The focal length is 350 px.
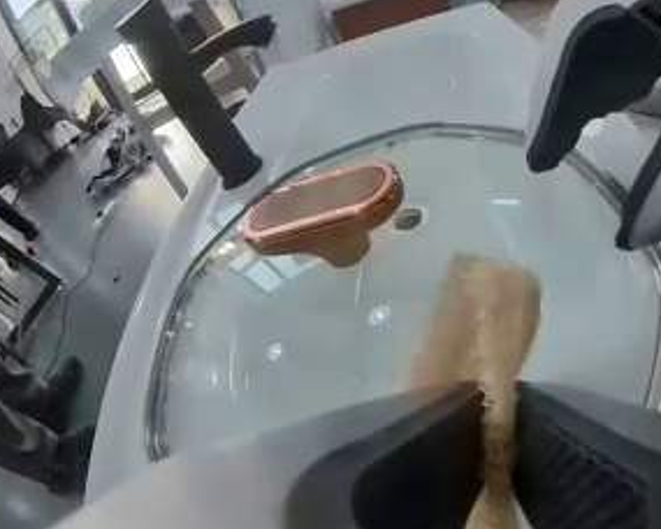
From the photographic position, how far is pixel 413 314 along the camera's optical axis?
7.41 inches

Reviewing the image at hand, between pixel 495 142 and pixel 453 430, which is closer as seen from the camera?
pixel 453 430

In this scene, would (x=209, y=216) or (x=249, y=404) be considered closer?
(x=249, y=404)

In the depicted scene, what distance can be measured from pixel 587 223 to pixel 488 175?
0.082m

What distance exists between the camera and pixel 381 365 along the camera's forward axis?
18.1 centimetres

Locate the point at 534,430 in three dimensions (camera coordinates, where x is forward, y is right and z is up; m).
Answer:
(0.080, 0.050, -0.048)

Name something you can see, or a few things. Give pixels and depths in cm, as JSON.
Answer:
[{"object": "lid", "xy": [267, 342], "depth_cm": 22.5}]

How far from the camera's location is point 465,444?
0.303 ft

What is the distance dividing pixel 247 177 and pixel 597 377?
338mm

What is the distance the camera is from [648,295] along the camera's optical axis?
0.379 ft

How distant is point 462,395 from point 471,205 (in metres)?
0.149

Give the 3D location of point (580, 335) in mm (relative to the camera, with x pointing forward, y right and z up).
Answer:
(132, 110, -38)

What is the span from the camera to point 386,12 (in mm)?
1061

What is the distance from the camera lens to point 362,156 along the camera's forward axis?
293 millimetres

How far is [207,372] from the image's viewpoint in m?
0.230

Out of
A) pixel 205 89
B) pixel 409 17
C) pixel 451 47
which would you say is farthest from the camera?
pixel 409 17

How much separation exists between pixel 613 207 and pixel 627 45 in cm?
9.2

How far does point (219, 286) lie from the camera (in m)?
0.272
